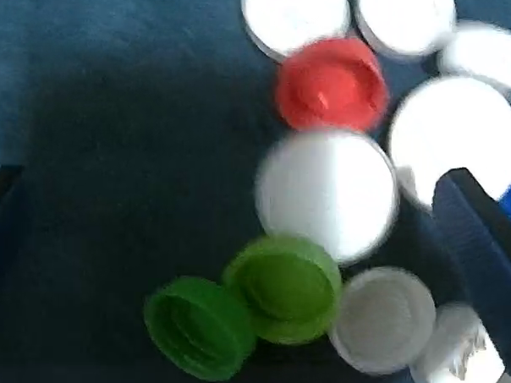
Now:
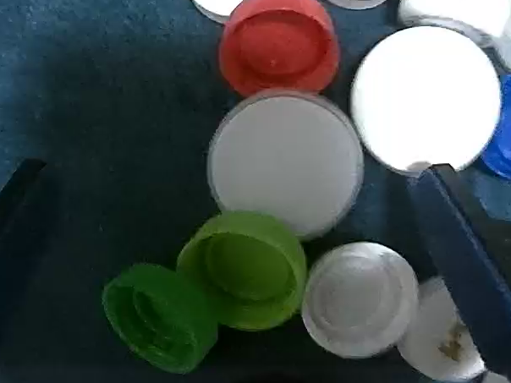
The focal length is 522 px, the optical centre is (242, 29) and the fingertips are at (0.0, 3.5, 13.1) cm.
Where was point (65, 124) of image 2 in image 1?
[117, 139]
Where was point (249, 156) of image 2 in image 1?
[296, 186]
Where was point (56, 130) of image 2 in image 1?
[107, 144]
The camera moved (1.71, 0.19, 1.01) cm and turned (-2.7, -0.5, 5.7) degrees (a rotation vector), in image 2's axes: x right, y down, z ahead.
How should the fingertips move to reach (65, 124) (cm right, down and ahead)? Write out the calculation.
Match in image 1: (117, 139)
Lens distortion: noticeable, but triangulation still works here
Corrected for the turn = (117, 139) rotated by (2.7, 0.5, -5.7) degrees = (133, 125)
Disparity in x = 133 - 65 = 68 px
Pixels from centre = 133 - 242 = -109 px
Depth = (focal length × move right - pixels from centre × move ahead) / disparity = (522 × 1.71 - (-109) × 1.01) / 68 = (892.62 - (-110.09)) / 68 = 1002.71 / 68 = 14.7 cm
Right of the camera ≈ -5.3 cm
Down from the camera ≈ 2.8 cm
From the fingertips = (right, down, depth) - fingertips = (-5.3, 2.8, 14.7) - (0.0, 3.5, 13.1) = (-5.3, -0.7, 1.6) cm
Is that point where the fingertips would close? no
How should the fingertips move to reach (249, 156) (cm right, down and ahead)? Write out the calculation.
Match in image 1: (296, 186)
Lens distortion: small
Corrected for the turn = (296, 186) rotated by (2.7, 0.5, -5.7) degrees = (314, 153)
Disparity in x = 314 - 249 = 65 px
Pixels from centre = 314 - 242 = 72 px
Depth = (focal length × move right - pixels from centre × move ahead) / disparity = (522 × 1.71 - 72 × 1.01) / 65 = (892.62 - 72.72) / 65 = 819.9 / 65 = 12.6 cm
Right of the camera = (x - centre x) × depth / focal length = (249 - 242) × 12.6 / 522 = 0.2 cm
Down from the camera = (y - centre y) × depth / focal length = (156 - 29) × 12.6 / 522 = 3.1 cm
From the fingertips = (right, down, depth) - fingertips = (0.2, 3.1, 12.6) - (0.0, 3.5, 13.1) = (0.2, -0.4, -0.5) cm
Is that point where the fingertips would close? yes
